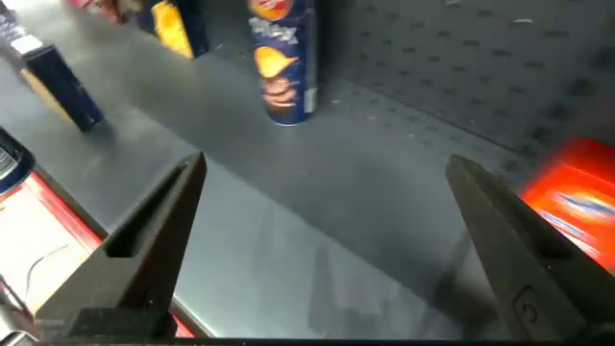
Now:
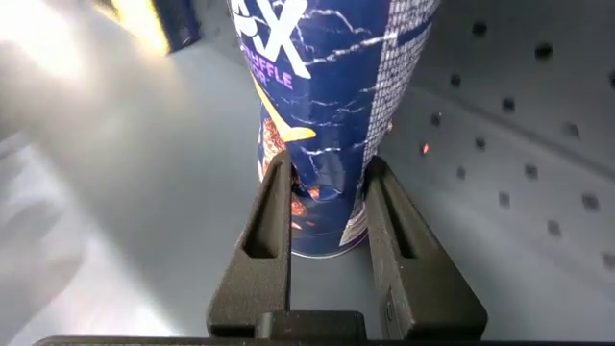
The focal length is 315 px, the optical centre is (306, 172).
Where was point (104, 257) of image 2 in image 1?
[184, 148]
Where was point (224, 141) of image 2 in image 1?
[230, 99]
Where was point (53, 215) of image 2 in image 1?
[155, 136]
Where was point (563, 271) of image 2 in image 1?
[376, 133]
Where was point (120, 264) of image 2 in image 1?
[192, 150]
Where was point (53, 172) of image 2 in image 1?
[148, 119]
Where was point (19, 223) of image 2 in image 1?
[140, 140]
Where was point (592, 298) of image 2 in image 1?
[384, 140]
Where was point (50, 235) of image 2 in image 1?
[156, 143]
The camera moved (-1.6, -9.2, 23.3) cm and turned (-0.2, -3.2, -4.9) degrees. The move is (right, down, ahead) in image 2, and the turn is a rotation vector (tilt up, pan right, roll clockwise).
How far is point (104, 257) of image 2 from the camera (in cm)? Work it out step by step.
Match in image 1: (184, 148)
Lens distortion: small
Without the rotation = (184, 148) rotated by (0.2, 3.2, 4.9) degrees = (206, 138)
Shift in y = 138 - 257 = -119 px
Pixels from centre = 138 - 172 = -34 px
Depth = (focal length * move down - pixels from centre * move ahead) / shift = (315 * (-9.2) - (-34) * 23.3) / (-119) = (-2898 - (-792.2)) / (-119) = -2105.8 / (-119) = 17.7 cm
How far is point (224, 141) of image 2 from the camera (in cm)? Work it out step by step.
Match in image 1: (230, 99)
Lens distortion: small
Without the rotation = (230, 99) rotated by (0.2, 3.2, 4.9) degrees = (255, 93)
Shift in y = 93 - 141 = -48 px
Pixels from centre = 93 - 172 = -79 px
Depth = (focal length * move down - pixels from centre * move ahead) / shift = (315 * (-9.2) - (-79) * 23.3) / (-48) = (-2898 - (-1840.7)) / (-48) = -1057.3 / (-48) = 22.0 cm
